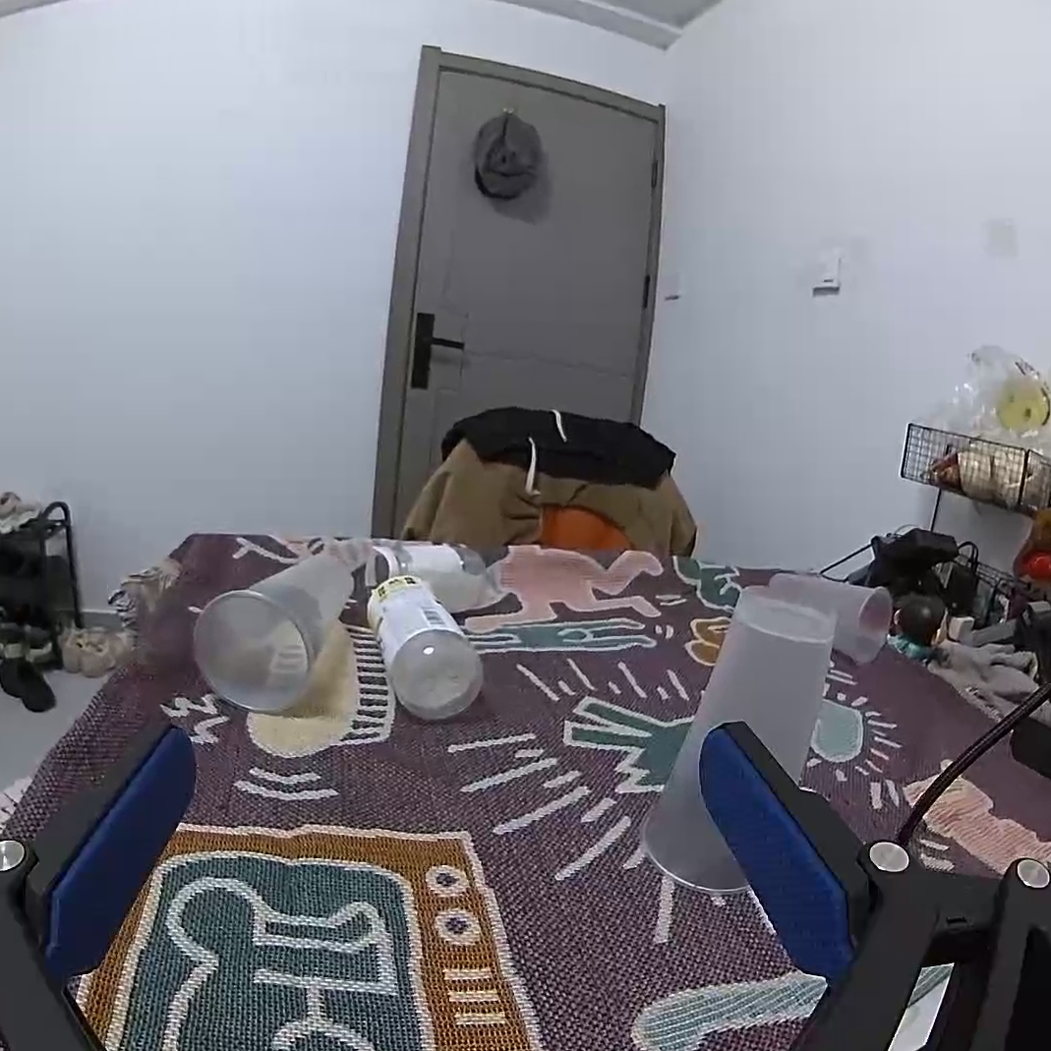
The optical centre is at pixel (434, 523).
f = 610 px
Give three numbers, x, y, z, in meters: the position of the cup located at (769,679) relative to the camera, with axes x forward, y left, z up.
[0.244, -0.148, -0.060]
In meters, what is the displacement from the camera's optical center to the bottle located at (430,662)? Use the axes x forward, y left, z up.
[0.402, 0.009, -0.076]
